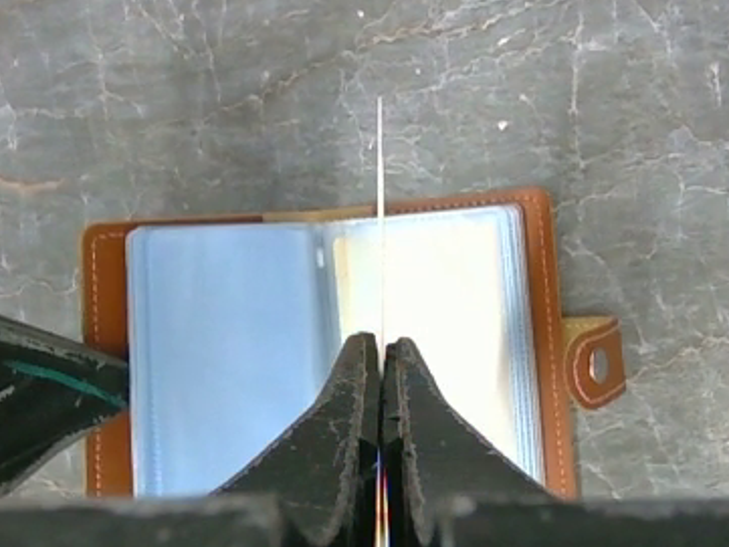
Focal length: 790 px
Input: Is the point at (396,477) more remote from the camera than the point at (590,291)?
[a] Yes
[b] No
Output: b
Input: How far does the point at (427,132) lie from the point of view of this shot?
[a] 0.493 meters
[b] 0.262 meters
Output: b
Input: Where along the depth axis is the point at (459,77), counting from the camera?
[a] 0.467 meters
[b] 0.259 meters
Output: b
Input: Checking: how far is the point at (475,471) from my camera right now?
[a] 0.144 meters
[b] 0.087 meters
[c] 0.053 meters
Output: b
Input: What's the camera depth reading for the point at (693,317)?
[a] 0.657 meters
[b] 0.236 meters
[c] 0.394 meters
[d] 0.142 meters
Output: b
Input: I'd like to know the distance between the point at (590,291) and the point at (475,471).
[a] 0.524 meters
[b] 0.298 meters
[c] 0.097 meters
[d] 0.170 meters
Output: d
Input: How far off is the point at (667,59) from whoever took this picture?
[a] 0.239 meters
[b] 0.405 meters
[c] 0.685 meters
Output: a
Input: What is the Euclidean distance between the point at (427,132) and the point at (459,77)?
Output: 0.021 meters
